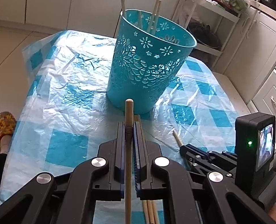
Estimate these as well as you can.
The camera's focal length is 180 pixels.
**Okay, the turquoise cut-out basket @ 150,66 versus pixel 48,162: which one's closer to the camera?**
Pixel 48,162, I think.

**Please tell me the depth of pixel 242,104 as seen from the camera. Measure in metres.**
0.85 metres.

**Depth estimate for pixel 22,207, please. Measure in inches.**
The camera is 2 inches from pixel 22,207.

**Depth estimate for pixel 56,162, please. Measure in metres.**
Pixel 56,162 sits about 0.21 metres away.

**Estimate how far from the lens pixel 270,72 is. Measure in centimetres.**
I'd say 71 centimetres.

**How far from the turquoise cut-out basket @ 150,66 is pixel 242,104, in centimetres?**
About 83 centimetres apart.

